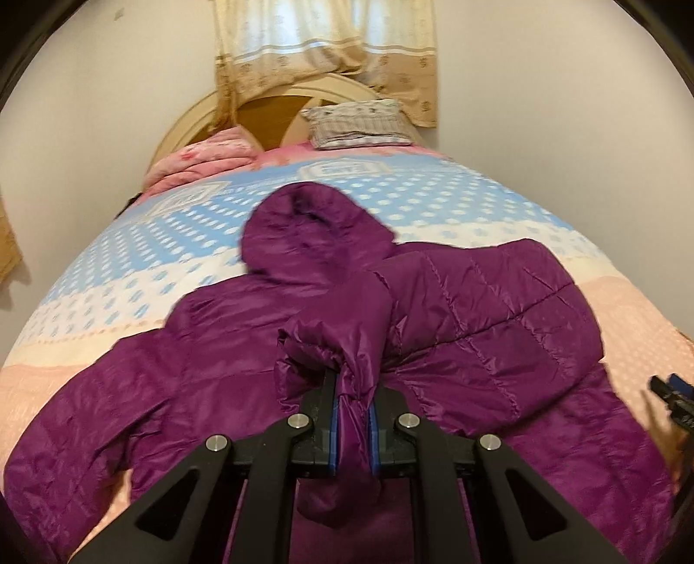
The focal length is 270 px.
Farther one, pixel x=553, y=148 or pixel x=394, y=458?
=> Pixel x=553, y=148
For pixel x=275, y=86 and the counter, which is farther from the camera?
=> Not visible
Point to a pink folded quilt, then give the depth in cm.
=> x=204, y=159, 101 centimeters
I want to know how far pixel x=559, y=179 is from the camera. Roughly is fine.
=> 108 centimeters
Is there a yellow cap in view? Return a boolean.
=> False
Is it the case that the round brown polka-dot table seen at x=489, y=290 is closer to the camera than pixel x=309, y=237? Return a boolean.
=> Round brown polka-dot table not visible
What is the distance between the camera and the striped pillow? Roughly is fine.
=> 125 centimeters
